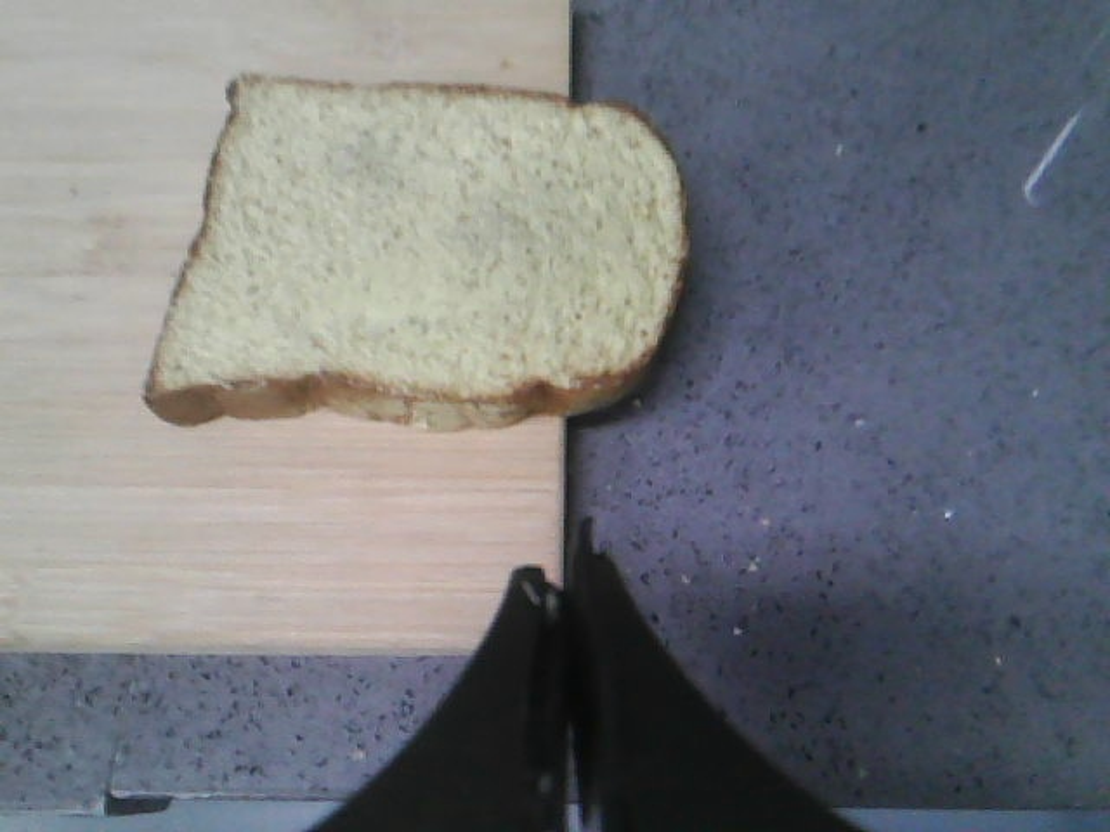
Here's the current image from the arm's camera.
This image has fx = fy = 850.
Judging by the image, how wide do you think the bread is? 13.8 cm.
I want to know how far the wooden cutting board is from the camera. 22.6 cm.
